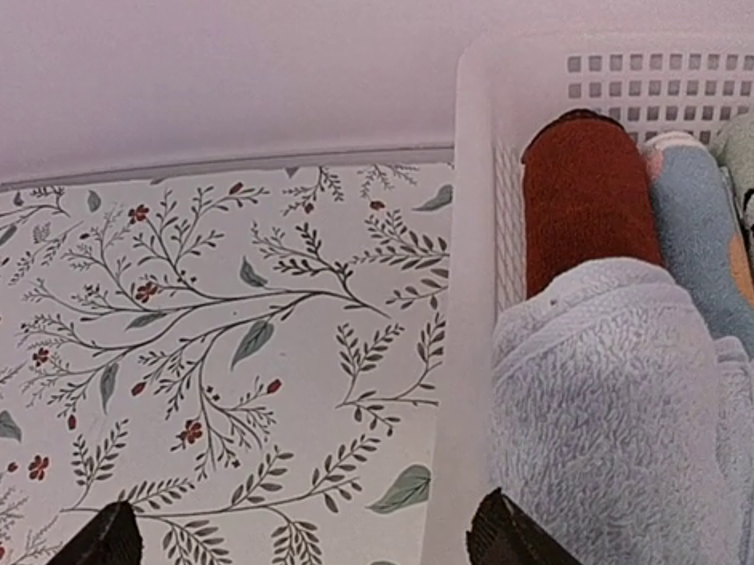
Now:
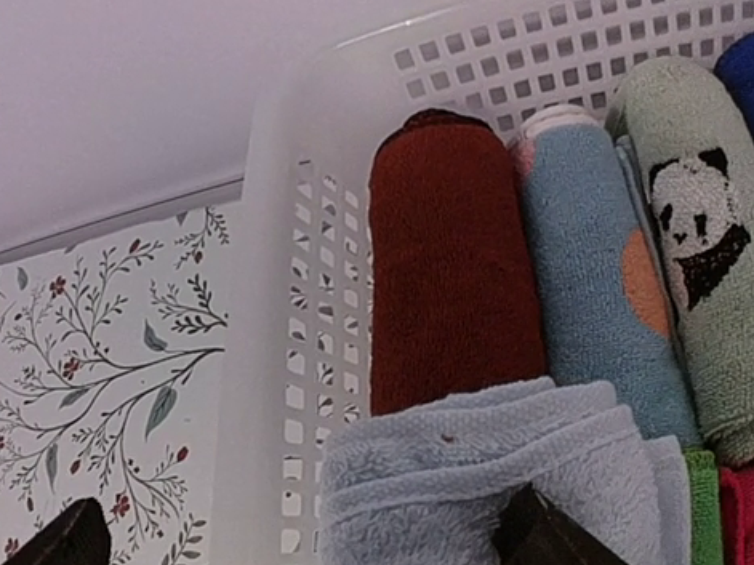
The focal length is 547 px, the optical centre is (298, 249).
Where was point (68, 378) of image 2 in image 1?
[141, 301]
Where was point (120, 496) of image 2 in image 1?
[192, 423]
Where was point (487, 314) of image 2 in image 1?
hidden
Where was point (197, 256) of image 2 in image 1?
[308, 207]
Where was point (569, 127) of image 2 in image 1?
[690, 147]
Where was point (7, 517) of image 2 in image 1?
[38, 433]
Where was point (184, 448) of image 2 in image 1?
[277, 381]
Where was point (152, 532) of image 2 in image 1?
[227, 461]
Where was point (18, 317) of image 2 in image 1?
[84, 237]
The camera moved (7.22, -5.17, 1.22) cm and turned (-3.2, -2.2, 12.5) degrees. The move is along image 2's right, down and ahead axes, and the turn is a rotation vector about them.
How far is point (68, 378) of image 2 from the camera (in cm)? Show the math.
Match in image 1: (141, 301)
Lens distortion: too large to triangulate
Estimated depth ≈ 33.2 cm
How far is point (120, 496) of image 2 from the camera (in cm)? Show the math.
Match in image 1: (192, 423)
Lens distortion: too large to triangulate
Estimated depth ≈ 27.1 cm
